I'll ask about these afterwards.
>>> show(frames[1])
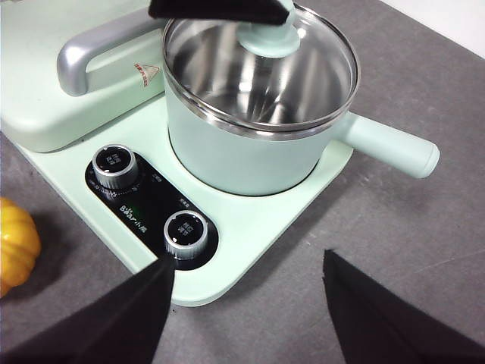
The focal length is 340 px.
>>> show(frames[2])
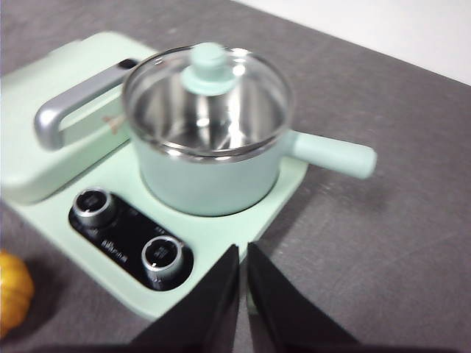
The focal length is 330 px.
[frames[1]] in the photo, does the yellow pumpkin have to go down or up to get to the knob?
Up.
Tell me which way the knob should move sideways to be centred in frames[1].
Right.
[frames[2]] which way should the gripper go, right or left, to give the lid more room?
Right.
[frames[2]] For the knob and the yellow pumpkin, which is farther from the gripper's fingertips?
The yellow pumpkin.
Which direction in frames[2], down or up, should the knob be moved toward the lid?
Up.
